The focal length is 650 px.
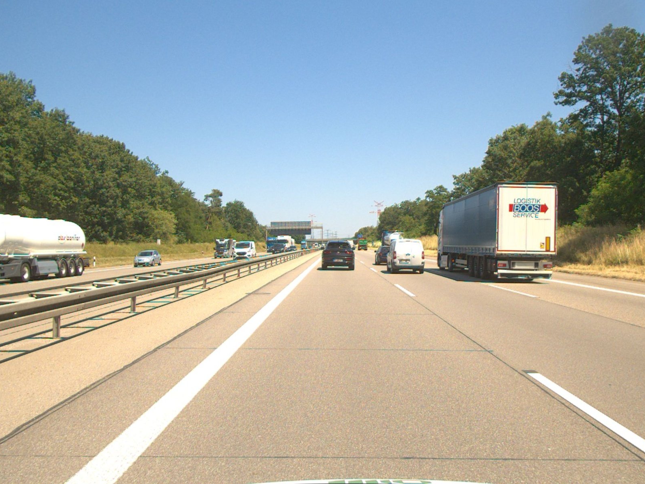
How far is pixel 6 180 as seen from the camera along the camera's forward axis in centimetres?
6965

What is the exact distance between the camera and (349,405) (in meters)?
6.26

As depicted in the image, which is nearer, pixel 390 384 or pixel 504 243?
pixel 390 384

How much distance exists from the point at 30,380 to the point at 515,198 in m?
21.9

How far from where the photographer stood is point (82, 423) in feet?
18.7

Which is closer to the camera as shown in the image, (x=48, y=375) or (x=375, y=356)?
(x=48, y=375)

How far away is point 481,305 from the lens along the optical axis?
16.6 m

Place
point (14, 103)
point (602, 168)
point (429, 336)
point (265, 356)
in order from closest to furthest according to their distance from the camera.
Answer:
1. point (265, 356)
2. point (429, 336)
3. point (602, 168)
4. point (14, 103)

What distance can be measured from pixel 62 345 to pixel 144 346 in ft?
4.28

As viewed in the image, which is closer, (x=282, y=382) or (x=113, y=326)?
(x=282, y=382)

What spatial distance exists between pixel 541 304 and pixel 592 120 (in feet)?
174

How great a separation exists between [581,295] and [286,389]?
15656 millimetres

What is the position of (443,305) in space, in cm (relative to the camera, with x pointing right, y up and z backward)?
(314, -156, -1678)

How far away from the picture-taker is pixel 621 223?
47966 mm

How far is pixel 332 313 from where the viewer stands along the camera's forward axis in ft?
47.7

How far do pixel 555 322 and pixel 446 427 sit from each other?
848cm

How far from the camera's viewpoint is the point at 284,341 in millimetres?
10445

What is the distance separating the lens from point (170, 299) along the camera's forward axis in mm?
18736

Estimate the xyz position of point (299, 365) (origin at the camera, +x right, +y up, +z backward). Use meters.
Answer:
(-0.29, -1.50, -8.34)

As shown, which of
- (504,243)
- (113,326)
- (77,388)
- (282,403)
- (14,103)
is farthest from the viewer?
(14,103)

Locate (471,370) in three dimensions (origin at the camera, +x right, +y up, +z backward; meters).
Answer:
(1.85, -1.52, -8.06)

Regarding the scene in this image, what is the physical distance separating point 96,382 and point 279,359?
2388 millimetres

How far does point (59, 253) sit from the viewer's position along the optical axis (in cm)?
3864
